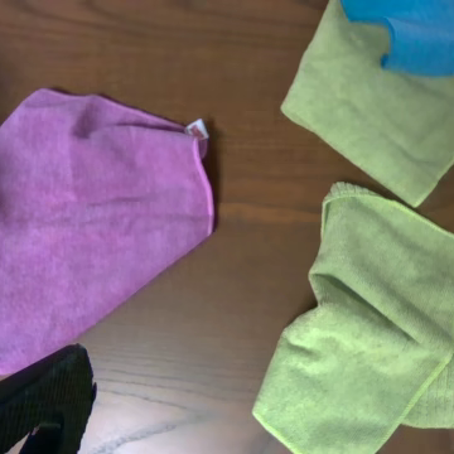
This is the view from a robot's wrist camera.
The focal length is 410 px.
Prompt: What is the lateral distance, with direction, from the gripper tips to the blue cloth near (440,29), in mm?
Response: My estimate is 145mm right.

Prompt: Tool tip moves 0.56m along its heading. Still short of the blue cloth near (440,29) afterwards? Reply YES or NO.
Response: NO

